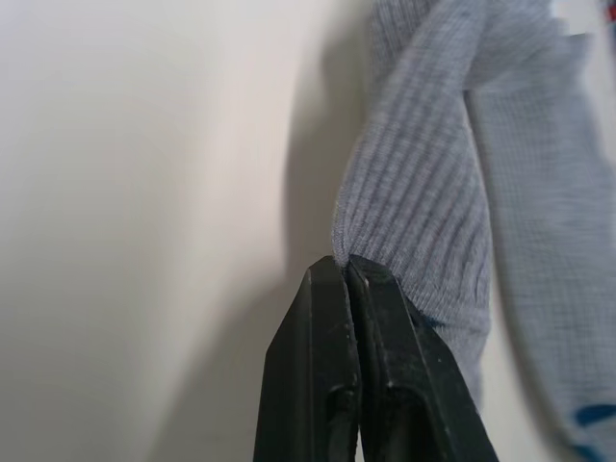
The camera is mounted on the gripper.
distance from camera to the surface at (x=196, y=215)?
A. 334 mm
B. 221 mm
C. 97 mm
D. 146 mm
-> C. 97 mm
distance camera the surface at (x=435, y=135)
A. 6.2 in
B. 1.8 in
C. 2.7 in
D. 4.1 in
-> D. 4.1 in
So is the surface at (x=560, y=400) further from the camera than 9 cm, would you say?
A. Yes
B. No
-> A. Yes
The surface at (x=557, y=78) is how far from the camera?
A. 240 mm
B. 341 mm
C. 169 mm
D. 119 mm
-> C. 169 mm
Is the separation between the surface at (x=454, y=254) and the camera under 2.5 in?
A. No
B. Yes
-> A. No
